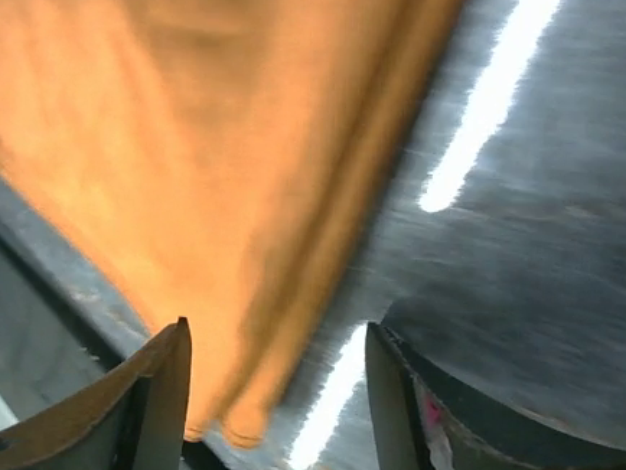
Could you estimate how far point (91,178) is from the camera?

Somewhere near 21.7cm.

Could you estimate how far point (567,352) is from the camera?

Somewhere near 12.3cm.

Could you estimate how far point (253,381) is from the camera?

Somewhere near 17.6cm.

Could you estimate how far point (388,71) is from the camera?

Somewhere near 12.8cm.

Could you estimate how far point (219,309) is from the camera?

Somewhere near 18.1cm.

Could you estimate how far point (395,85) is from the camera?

Somewhere near 12.8cm.

